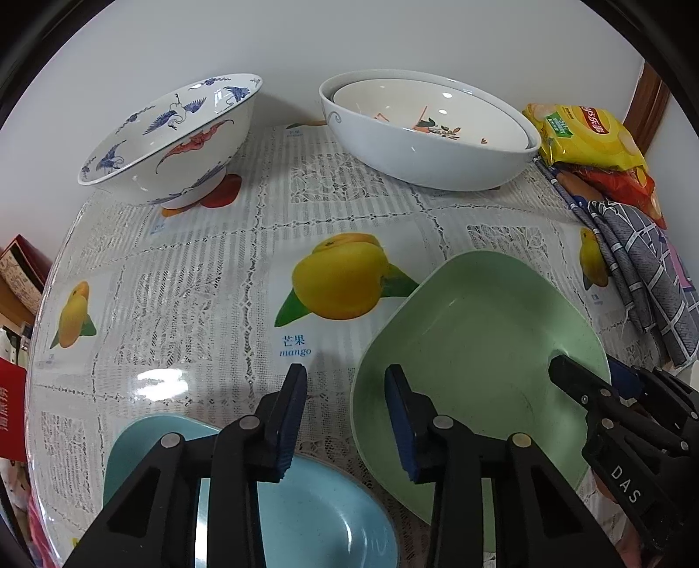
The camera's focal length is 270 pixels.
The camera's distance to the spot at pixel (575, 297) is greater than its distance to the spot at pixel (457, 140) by 3 cm.
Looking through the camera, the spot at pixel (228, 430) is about 7 cm away.
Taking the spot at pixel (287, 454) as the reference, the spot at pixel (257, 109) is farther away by 17 cm.
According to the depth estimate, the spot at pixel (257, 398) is 13 cm from the camera.
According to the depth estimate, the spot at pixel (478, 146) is 12 cm from the camera.
